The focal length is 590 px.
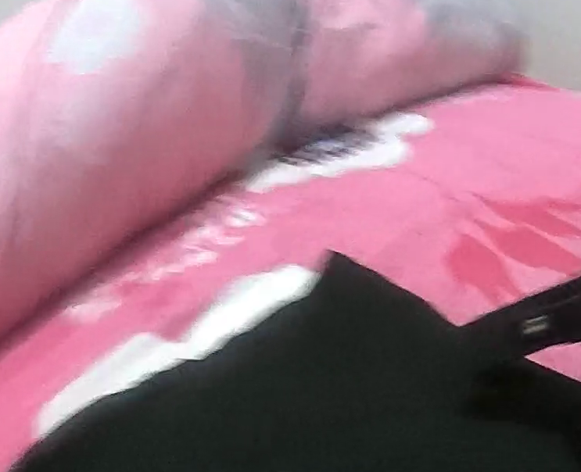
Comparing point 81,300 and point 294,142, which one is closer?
point 81,300

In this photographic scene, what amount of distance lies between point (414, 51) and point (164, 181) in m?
0.40

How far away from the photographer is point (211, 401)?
11.38 inches

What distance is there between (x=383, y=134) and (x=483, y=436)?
0.51 m

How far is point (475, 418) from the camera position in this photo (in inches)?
9.03

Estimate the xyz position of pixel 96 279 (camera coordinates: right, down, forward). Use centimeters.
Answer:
(-17.0, 3.2, 49.4)

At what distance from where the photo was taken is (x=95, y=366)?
1.215 feet

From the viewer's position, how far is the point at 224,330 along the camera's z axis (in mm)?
369

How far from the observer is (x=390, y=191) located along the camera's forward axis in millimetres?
513

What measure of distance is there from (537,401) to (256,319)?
0.578 ft

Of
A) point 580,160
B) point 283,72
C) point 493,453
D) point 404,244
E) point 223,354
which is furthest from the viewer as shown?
point 283,72

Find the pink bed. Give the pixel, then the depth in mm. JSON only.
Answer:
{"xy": [554, 203], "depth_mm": 419}

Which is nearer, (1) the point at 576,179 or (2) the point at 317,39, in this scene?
(1) the point at 576,179

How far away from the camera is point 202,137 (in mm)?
592

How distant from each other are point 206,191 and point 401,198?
232 millimetres

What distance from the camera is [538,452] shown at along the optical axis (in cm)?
20.3

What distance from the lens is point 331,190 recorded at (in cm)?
55.0

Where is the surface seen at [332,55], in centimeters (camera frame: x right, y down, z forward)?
(4.5, -22.6, 70.6)
